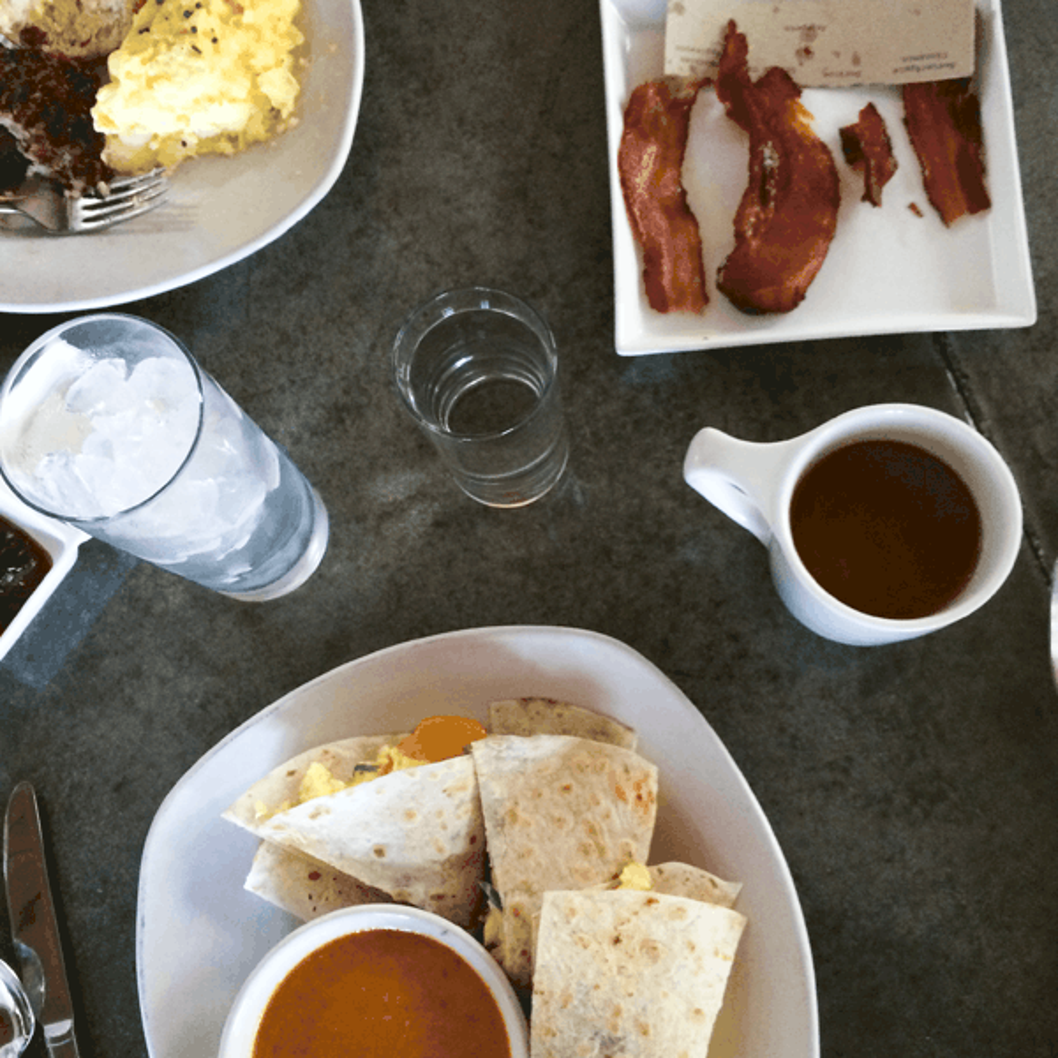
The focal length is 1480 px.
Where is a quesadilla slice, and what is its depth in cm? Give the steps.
Position in the image: (378, 820)
Opposite edges: (256, 783), (484, 854)
Apparent span = √((484 - 256)² + (854 - 783)²) = 239 px
Physical span ≈ 8.4 cm
Distance from the camera = focal length · physical span / apparent span = 1480 · 8.4 / 239 = 52.0 cm
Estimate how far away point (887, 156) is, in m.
0.581
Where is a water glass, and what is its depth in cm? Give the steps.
Position in the image: (485, 394)
Opposite edges: (445, 291), (531, 501)
Apparent span = √((531 - 445)² + (501 - 291)²) = 227 px
Physical span ≈ 8.9 cm
Distance from the camera = focal length · physical span / apparent span = 1480 · 8.9 / 227 = 58.0 cm
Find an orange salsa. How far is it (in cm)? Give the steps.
Position in the image: (381, 1004)
Opposite edges: (268, 1004), (496, 1004)
Apparent span = 496 - 268 = 228 px
Physical span ≈ 7.9 cm
Distance from the camera = focal length · physical span / apparent span = 1480 · 7.9 / 228 = 51.3 cm
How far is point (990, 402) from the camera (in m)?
0.588
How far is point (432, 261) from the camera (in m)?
0.618
